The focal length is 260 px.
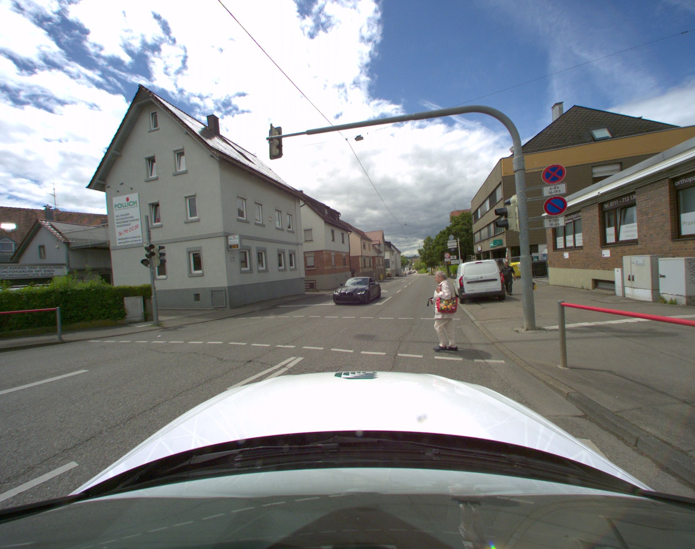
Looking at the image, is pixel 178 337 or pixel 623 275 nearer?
pixel 178 337

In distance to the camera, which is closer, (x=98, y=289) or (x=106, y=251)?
(x=98, y=289)

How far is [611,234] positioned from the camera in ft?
34.2

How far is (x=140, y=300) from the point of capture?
10918mm

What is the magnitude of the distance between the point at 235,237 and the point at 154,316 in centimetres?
535

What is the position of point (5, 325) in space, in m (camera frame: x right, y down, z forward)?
(-11.80, 1.75, 8.84)

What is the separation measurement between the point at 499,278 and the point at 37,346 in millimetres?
15717

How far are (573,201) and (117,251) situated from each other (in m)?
26.1

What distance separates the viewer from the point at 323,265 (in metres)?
28.7

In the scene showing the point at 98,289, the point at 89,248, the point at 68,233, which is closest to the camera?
the point at 98,289

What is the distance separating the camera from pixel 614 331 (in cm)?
505

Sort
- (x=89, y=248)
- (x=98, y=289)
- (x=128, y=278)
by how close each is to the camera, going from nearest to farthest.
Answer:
(x=98, y=289) → (x=128, y=278) → (x=89, y=248)

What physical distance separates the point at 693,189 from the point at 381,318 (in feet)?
35.4

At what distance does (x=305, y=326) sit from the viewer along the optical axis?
793cm

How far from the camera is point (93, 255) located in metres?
19.6

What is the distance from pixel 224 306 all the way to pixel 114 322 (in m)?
4.72

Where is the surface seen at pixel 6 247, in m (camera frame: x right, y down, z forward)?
(-46.30, -3.44, 34.81)

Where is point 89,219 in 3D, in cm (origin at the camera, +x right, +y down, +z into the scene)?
(-4035, -817, 3994)

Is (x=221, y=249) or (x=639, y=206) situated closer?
(x=639, y=206)

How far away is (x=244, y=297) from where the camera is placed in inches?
611

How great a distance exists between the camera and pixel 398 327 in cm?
728

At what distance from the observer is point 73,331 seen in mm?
9257

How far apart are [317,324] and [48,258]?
77.1ft
